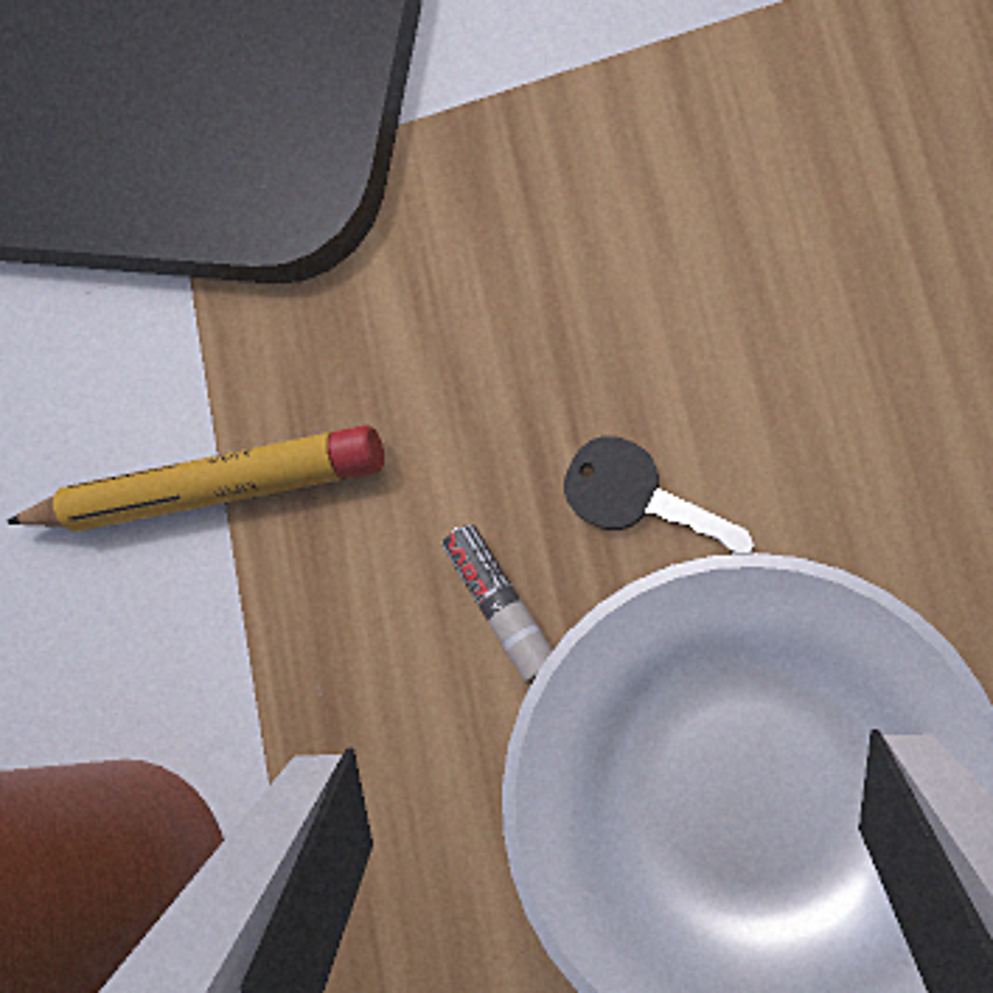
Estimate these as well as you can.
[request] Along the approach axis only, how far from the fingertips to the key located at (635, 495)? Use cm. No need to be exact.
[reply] About 13 centimeters, forward only.
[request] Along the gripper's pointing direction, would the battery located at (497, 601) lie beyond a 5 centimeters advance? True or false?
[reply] true
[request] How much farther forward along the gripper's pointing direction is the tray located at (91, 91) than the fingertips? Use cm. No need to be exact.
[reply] Roughly 22 centimeters ahead of the tips.
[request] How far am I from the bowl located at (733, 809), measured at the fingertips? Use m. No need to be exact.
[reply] 0.11 meters, roughly.
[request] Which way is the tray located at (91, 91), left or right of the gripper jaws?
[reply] That's left.
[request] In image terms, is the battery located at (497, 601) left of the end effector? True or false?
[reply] true
